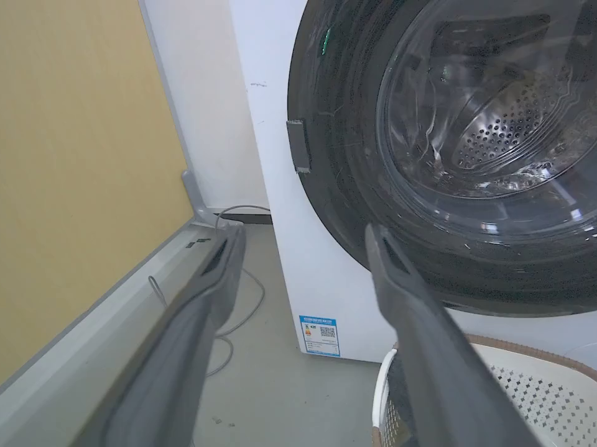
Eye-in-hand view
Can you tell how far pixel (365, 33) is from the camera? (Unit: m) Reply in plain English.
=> From the lens, pixel (365, 33) is about 0.295 m away.
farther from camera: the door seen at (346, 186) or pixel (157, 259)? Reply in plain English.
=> Of the door seen at (346, 186) and pixel (157, 259), the more remote from the camera is pixel (157, 259).
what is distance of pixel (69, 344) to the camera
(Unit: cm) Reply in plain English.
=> The camera sees pixel (69, 344) at a depth of 75.7 cm.
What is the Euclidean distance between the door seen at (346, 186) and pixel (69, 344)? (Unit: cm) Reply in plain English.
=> Straight-line distance, the door seen at (346, 186) to pixel (69, 344): 80.0 cm.
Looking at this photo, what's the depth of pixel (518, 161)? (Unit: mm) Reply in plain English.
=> From where the picture was taken, pixel (518, 161) is about 366 mm away.
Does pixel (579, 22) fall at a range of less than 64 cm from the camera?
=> yes
